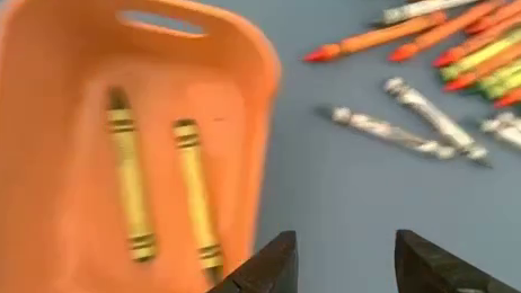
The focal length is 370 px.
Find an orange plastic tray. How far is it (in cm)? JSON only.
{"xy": [51, 269], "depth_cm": 18.1}
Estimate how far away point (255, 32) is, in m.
0.151
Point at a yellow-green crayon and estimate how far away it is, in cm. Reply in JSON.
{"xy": [141, 238], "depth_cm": 19.3}
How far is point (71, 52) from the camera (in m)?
0.167
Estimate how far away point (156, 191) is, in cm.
19.9
